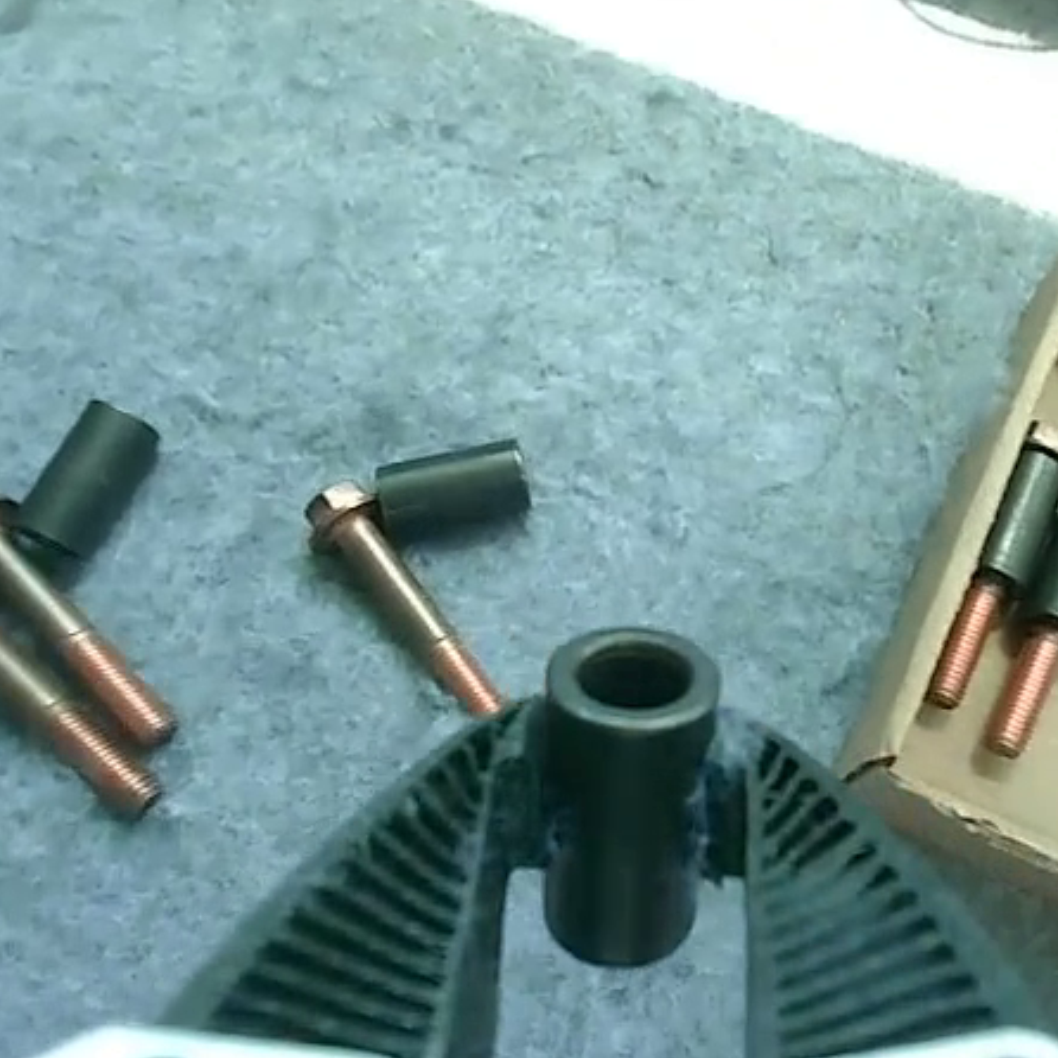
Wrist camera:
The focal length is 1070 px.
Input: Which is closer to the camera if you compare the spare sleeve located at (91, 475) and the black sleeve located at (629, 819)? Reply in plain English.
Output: Between the spare sleeve located at (91, 475) and the black sleeve located at (629, 819), the one that comes first in depth is the black sleeve.
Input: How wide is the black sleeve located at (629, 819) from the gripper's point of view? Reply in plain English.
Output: From the image, the width of the black sleeve located at (629, 819) is estimated at 0.017m.
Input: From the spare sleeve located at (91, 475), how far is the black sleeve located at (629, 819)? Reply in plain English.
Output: The spare sleeve located at (91, 475) and the black sleeve located at (629, 819) are 0.191m apart.
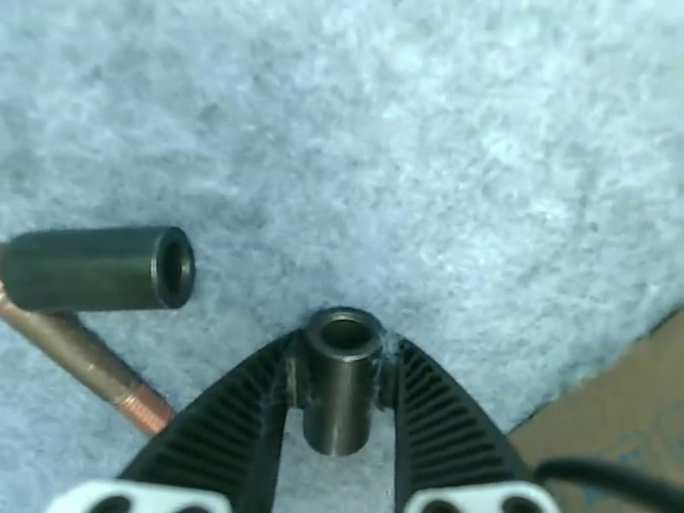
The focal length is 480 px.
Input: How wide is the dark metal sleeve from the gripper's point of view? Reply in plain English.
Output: From the image, the width of the dark metal sleeve is estimated at 0.015m.
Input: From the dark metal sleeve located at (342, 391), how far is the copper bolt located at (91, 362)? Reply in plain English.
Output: The dark metal sleeve and the copper bolt are 0.063m apart.
